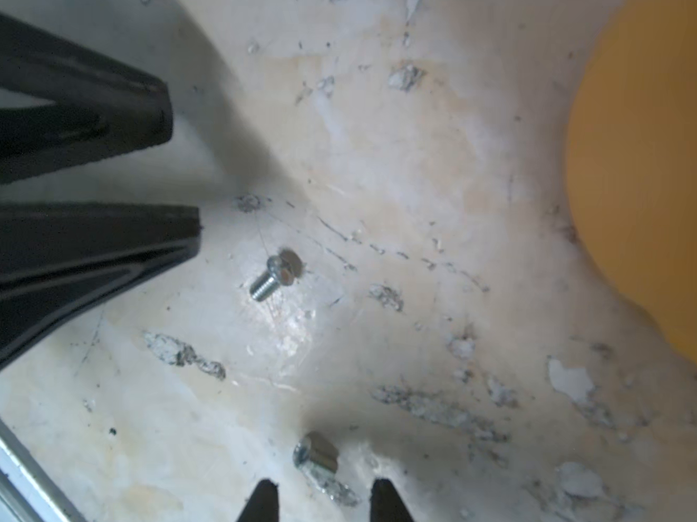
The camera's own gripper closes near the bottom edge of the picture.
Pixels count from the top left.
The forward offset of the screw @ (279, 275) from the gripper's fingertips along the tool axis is 2.8 centimetres.
